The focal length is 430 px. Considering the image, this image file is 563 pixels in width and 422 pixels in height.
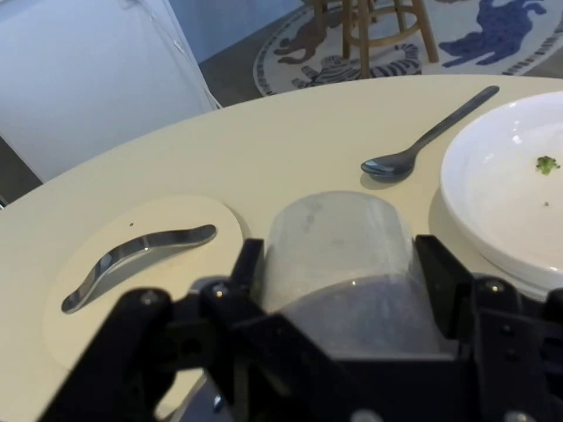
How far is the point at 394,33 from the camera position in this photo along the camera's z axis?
216.0 cm

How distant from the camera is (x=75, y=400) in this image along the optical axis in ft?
0.259

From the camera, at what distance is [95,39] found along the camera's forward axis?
124.3 centimetres

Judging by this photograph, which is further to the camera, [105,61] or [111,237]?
[105,61]

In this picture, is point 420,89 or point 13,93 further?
point 13,93

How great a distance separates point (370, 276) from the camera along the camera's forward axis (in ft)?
0.439

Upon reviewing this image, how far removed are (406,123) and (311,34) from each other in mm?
2275

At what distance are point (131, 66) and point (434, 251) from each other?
136.6 cm

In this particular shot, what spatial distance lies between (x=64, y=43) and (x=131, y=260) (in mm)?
1096

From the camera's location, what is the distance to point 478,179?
35.4cm

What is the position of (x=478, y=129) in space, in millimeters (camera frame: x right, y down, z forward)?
(156, -65, 352)

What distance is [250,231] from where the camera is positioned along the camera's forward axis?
415 millimetres

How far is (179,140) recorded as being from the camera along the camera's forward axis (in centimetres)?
58.3

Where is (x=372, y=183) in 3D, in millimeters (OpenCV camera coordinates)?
(86, -26, 415)

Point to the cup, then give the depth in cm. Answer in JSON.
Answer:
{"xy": [338, 252], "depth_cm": 14.1}

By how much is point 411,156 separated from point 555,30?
1851mm

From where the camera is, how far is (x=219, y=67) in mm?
2625
